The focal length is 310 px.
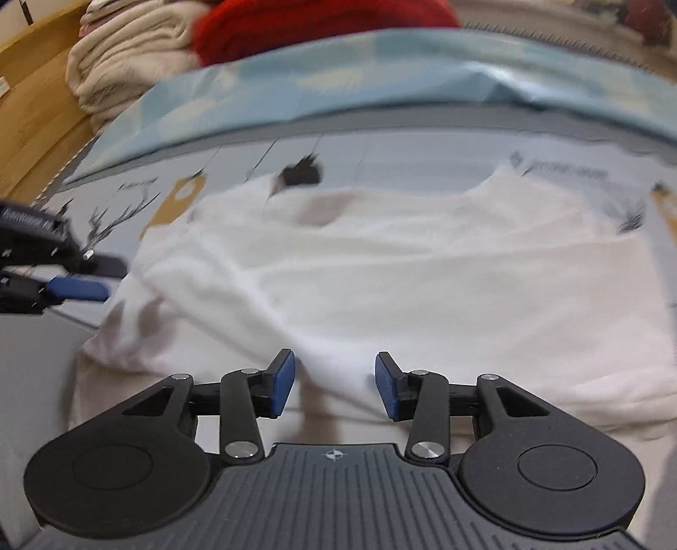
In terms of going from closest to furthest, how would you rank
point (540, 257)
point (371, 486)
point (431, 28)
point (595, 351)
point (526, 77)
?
point (371, 486)
point (595, 351)
point (540, 257)
point (526, 77)
point (431, 28)

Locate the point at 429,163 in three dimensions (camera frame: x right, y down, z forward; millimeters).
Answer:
(97, -124, 303)

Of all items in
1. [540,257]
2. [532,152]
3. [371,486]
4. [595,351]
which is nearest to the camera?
[371,486]

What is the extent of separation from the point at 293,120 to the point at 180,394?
1.513 ft

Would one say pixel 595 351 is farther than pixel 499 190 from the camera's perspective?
No

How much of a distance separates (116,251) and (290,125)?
1.006 feet

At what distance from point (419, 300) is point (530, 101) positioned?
0.388 meters

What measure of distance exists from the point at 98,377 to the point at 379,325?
254mm

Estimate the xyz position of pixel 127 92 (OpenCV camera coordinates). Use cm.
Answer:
(-60.9, -55.5, 64.8)

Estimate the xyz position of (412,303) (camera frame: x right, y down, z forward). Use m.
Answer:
(0.051, 0.014, 0.209)

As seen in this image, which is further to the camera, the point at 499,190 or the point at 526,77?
the point at 526,77

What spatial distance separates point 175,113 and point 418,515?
2.393 feet

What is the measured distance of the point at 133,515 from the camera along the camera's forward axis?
33 millimetres

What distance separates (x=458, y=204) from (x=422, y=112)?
0.206 m

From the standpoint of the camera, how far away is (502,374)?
0.165 m

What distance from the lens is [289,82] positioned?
47.9cm

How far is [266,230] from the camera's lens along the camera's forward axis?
10.37 inches

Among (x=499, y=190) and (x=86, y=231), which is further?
(x=86, y=231)

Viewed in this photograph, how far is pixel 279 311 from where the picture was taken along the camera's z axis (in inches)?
8.62

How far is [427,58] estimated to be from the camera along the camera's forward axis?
43.8 centimetres

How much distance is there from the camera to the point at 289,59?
51.9 centimetres

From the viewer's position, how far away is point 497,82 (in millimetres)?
350

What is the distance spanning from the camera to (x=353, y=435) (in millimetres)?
163
